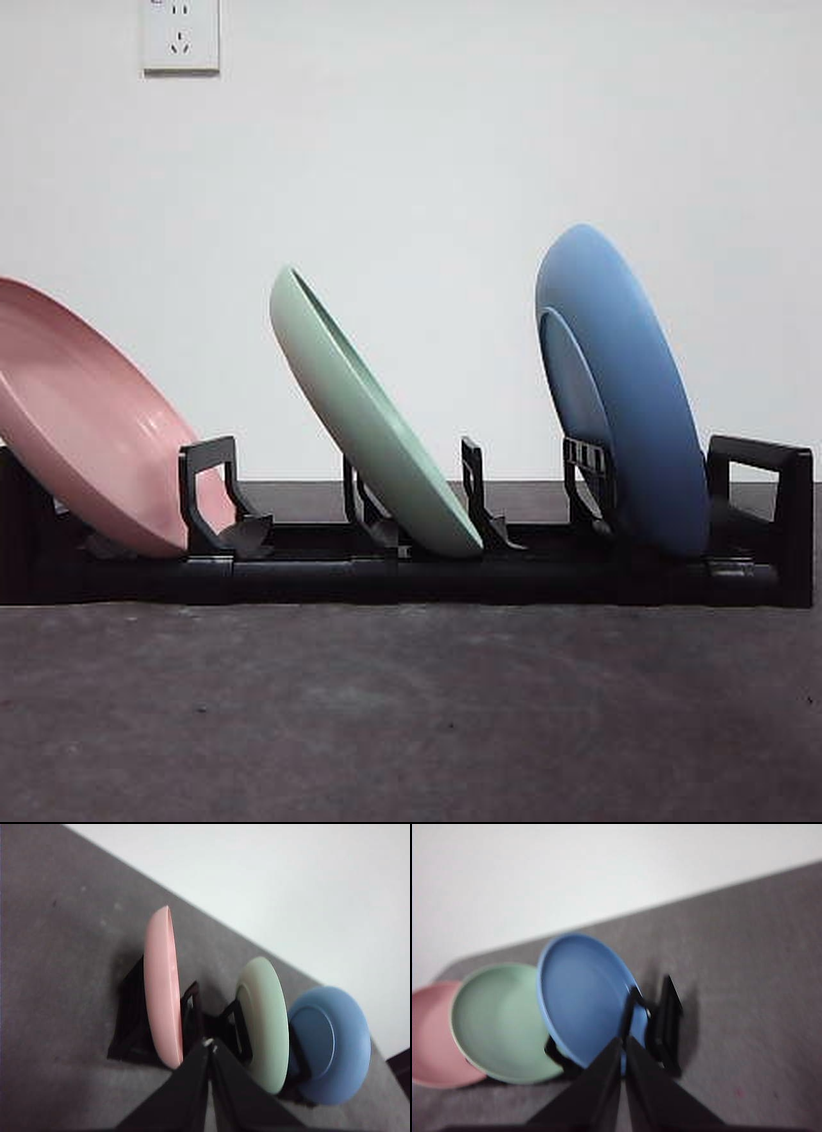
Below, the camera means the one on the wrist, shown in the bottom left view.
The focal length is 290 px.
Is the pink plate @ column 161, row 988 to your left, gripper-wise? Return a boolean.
true
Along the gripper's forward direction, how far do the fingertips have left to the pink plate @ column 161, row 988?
Approximately 13.8 centimetres.
